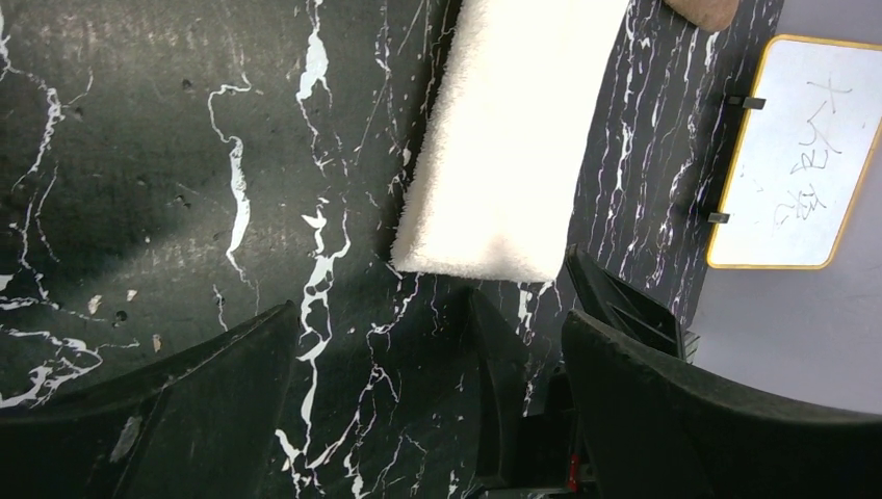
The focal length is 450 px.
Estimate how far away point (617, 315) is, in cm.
25.4
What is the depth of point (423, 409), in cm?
32.1
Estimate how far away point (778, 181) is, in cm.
59.8
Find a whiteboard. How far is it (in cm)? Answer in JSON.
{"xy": [806, 139], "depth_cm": 58.3}
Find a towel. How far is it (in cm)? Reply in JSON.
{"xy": [491, 191], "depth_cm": 26.5}
